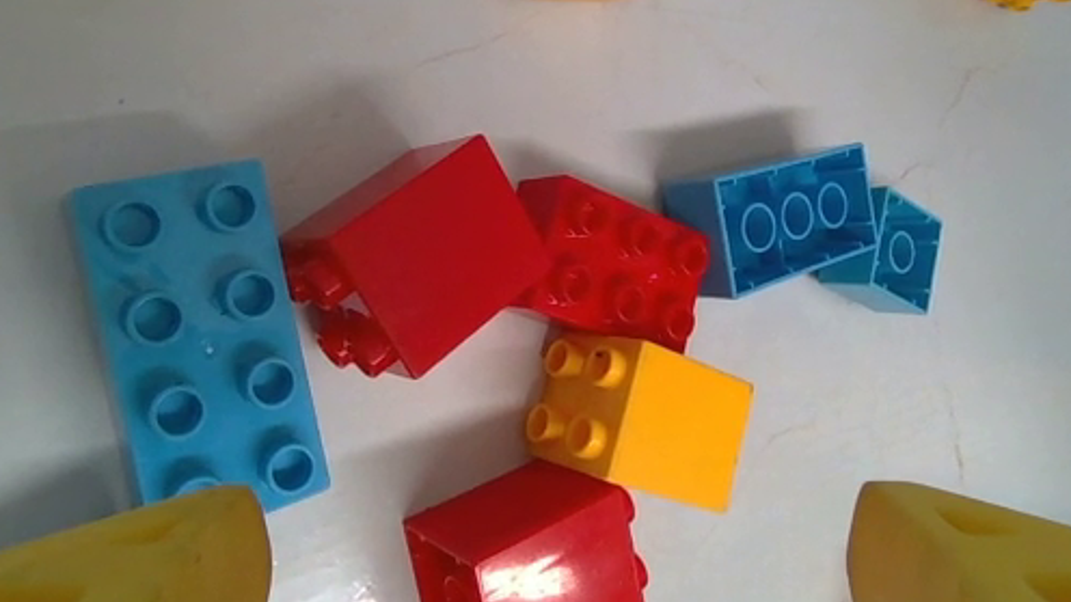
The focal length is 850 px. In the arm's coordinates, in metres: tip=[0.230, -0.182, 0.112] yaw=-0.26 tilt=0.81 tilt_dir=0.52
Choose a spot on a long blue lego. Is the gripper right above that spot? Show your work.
Long blue lego: at (180, 247)
Going straight down, the gripper lands at: (308, 434)
Gap right in the picture: about -0.023 m
Gap up in the picture: about 0.034 m
Picture right, in the arm's axes = (cos(yaw), sin(yaw)) = (cos(-0.26), sin(-0.26)) = (0.966, -0.257)
Picture up, in the arm's axes = (-sin(yaw), cos(yaw)) = (0.257, 0.966)
Move = gap right * picture right + gap up * picture up = -0.023 * (0.966, -0.257) + 0.034 * (0.257, 0.966) = (-0.013, 0.039) m
Target = tip + move = (0.230, -0.182) + (-0.013, 0.039) = (0.217, -0.143) m
Length of the move = sqrt((-0.013)^2 + 0.039^2) = 0.041 m
Lined up (within 0.02 m)? 0.041 >= 0.02, so no
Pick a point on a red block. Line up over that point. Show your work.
Red block: at (530, 575)
Going straight down, the gripper lands at: (308, 434)
Gap right in the picture: about 0.042 m
Gap up in the picture: about -0.030 m
Picture right, in the arm's axes = (cos(yaw), sin(yaw)) = (cos(-0.26), sin(-0.26)) = (0.966, -0.257)
Picture up, in the arm's axes = (-sin(yaw), cos(yaw)) = (0.257, 0.966)
Move = gap right * picture right + gap up * picture up = 0.042 * (0.966, -0.257) + (-0.030) * (0.257, 0.966) = (0.033, -0.040) m
Target = tip + move = (0.230, -0.182) + (0.033, -0.040) = (0.263, -0.222) m
Length of the move = sqrt(0.033^2 + (-0.040)^2) = 0.052 m
Lined up before moving (within 0.02 m)? 0.052 >= 0.02, so no
